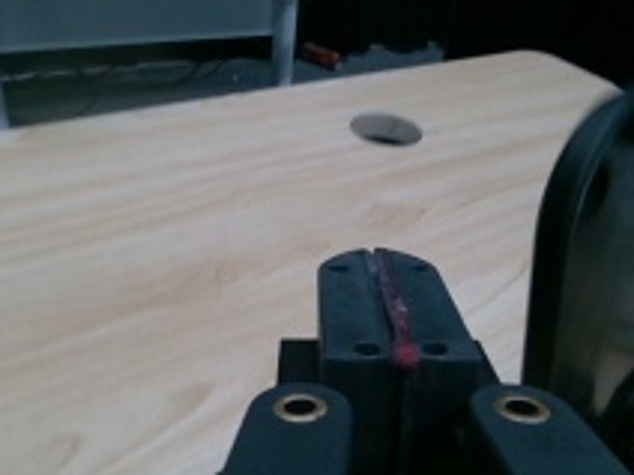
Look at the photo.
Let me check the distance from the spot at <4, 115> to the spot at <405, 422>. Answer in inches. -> roughly 62.5 in
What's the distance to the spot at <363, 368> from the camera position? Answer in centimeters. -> The camera is 8.0 cm from the spot at <363, 368>.
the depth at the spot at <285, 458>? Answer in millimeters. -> It's roughly 61 mm from the lens.
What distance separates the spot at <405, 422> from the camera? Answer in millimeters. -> Its depth is about 81 mm.
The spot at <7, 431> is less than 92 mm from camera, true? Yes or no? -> No
